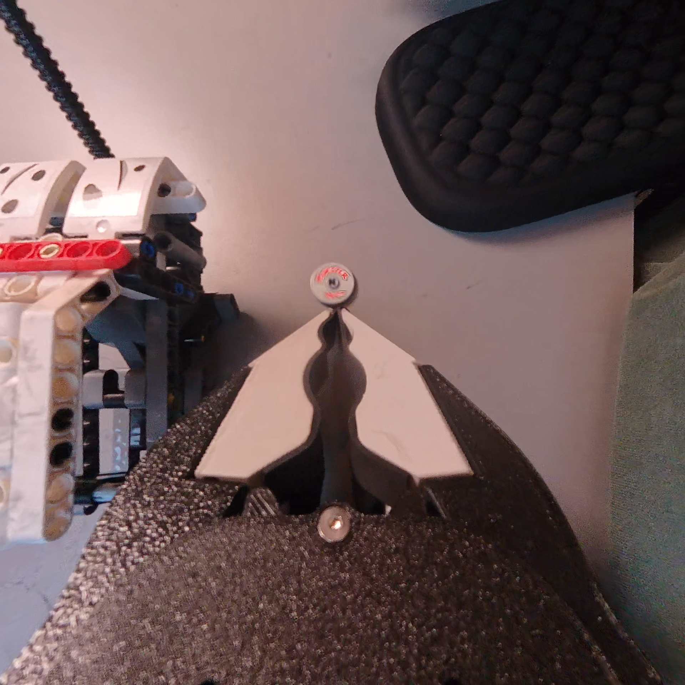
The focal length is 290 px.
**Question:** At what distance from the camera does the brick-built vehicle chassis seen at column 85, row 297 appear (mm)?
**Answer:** Estimated at 76 mm.

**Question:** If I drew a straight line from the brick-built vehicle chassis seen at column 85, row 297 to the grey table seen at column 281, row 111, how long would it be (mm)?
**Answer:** roughly 167 mm

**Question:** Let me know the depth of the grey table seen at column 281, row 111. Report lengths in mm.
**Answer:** 176 mm or so.

